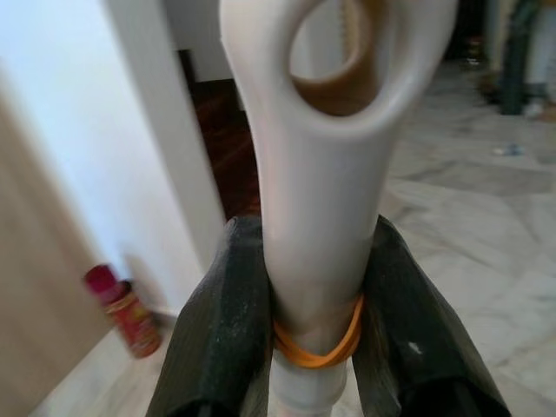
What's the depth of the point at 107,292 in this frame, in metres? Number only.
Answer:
0.92
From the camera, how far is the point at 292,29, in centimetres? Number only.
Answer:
7
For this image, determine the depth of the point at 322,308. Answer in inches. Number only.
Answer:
3
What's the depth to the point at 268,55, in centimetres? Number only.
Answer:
7
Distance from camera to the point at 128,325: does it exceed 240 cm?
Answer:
no
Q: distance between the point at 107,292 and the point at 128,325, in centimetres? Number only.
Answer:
12
